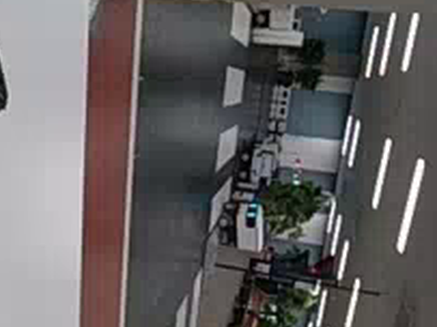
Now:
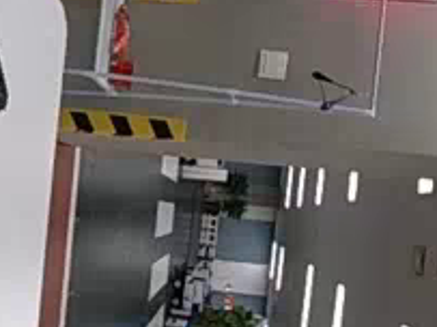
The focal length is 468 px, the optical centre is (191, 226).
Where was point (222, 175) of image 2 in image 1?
[298, 39]
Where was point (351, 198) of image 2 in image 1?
out of view
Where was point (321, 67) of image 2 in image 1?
out of view
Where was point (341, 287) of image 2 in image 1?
[420, 161]
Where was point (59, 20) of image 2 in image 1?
out of view
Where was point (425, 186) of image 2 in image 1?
out of view
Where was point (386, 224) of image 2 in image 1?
out of view
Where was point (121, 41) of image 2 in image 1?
out of view
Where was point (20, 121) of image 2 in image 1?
out of view
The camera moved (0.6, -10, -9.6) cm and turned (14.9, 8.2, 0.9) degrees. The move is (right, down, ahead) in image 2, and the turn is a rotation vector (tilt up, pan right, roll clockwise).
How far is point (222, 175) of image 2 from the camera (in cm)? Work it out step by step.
In image 1: (298, 39)
Lens distortion: small
With the camera's turn undone = (298, 39) rotated by (-14.9, -8.2, -0.9) degrees = (223, 171)
Parallax in y = 171 - 175 = -4 px, too small to triangulate
Depth by eye: about 937.6 cm
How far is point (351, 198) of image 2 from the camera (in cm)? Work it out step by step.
In image 1: out of view, so can't triangulate
Depth by eye: about 643.7 cm
